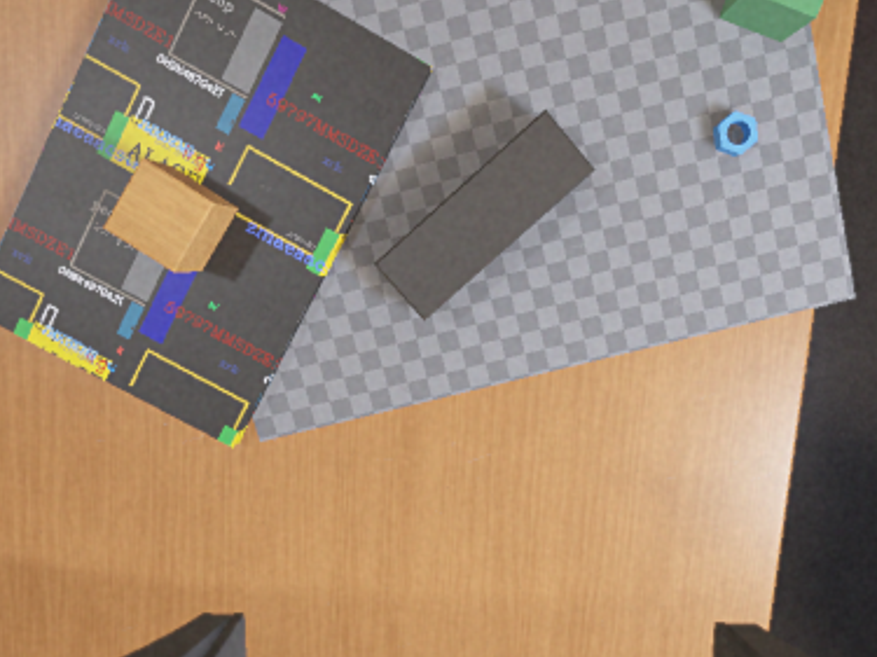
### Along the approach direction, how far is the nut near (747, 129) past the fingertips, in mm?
270 mm

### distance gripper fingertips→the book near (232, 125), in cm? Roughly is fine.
32 cm

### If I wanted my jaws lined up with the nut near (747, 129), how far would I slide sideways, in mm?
right 139 mm

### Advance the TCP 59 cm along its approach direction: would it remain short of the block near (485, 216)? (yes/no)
no

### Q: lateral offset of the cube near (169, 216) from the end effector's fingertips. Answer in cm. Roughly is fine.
left 15 cm

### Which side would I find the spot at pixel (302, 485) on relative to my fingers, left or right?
left

